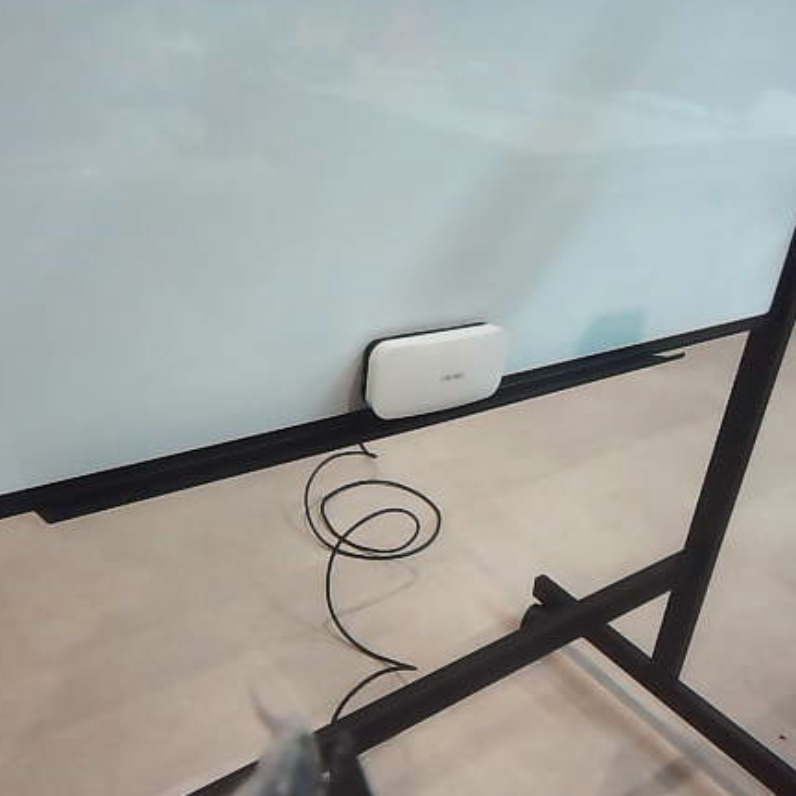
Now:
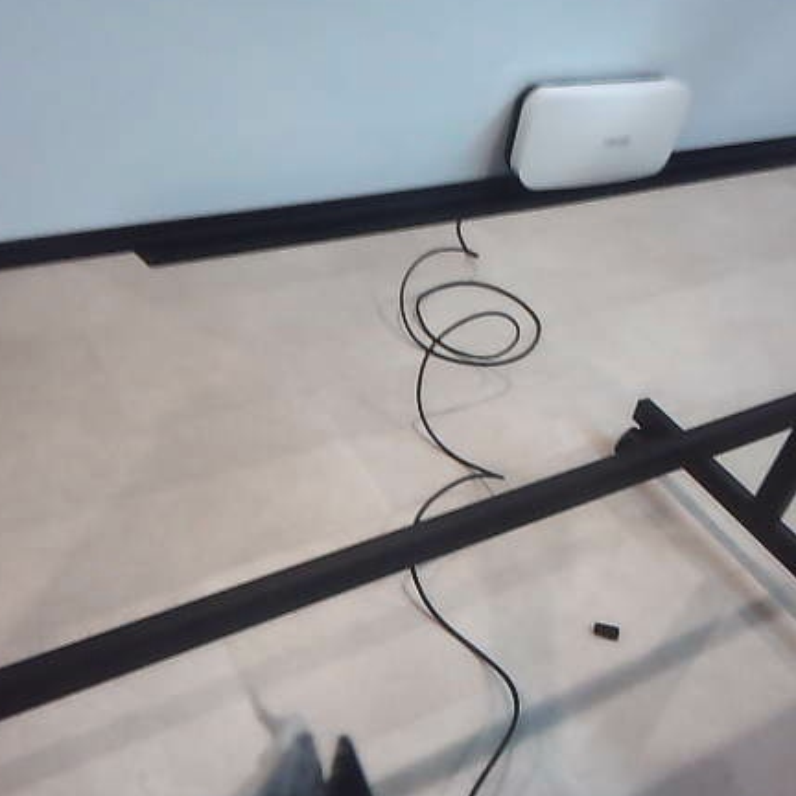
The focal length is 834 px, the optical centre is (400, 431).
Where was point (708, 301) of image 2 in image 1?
[589, 476]
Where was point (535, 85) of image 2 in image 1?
[377, 340]
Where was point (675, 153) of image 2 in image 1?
[506, 377]
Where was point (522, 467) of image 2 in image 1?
[434, 654]
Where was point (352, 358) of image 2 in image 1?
[261, 565]
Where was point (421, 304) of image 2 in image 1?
[325, 507]
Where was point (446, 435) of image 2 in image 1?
[358, 631]
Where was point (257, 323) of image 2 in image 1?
[165, 541]
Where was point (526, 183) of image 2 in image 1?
[380, 415]
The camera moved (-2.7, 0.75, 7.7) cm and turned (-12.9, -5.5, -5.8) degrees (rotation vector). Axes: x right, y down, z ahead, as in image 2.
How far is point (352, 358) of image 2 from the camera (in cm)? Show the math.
In image 1: (261, 565)
Lens distortion: small
With the camera's turn undone = (261, 565) rotated by (12.9, 5.5, 5.8) degrees = (340, 365)
Parallax in x = 340 - 352 = -12 px
Pixels from centre = 340 - 400 = -60 px
Depth = (focal length * move right - pixels from centre * move ahead) / parallax = (834 * (-2.7) - (-60) * 7.7) / (-12) = (-2251.8 - (-462)) / (-12) = -1789.8 / (-12) = 149.2 cm
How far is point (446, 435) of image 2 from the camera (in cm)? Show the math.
In image 1: (358, 631)
Lens distortion: small
With the camera's turn undone = (358, 631) rotated by (12.9, 5.5, 5.8) degrees = (428, 439)
Parallax in x = 428 - 446 = -18 px
Pixels from centre = 428 - 400 = 28 px
Depth = (focal length * move right - pixels from centre * move ahead) / parallax = (834 * (-2.7) - 28 * 7.7) / (-18) = (-2251.8 - 215.6) / (-18) = -2467.4 / (-18) = 137.1 cm
